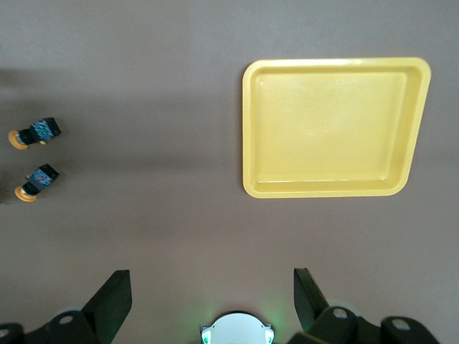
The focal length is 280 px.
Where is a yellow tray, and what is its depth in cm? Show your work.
Location: (330, 125)
Edges: (243, 129), (419, 126)
Apparent span = sqrt((419 - 243)^2 + (129 - 126)^2) = 176 px
Actual span ≈ 33.6 cm
Depth = focal length * actual span / apparent span = 280 * 33.6 / 176 = 53.5 cm
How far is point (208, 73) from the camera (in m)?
0.507
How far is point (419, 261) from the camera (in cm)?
66.0
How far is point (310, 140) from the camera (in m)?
0.554
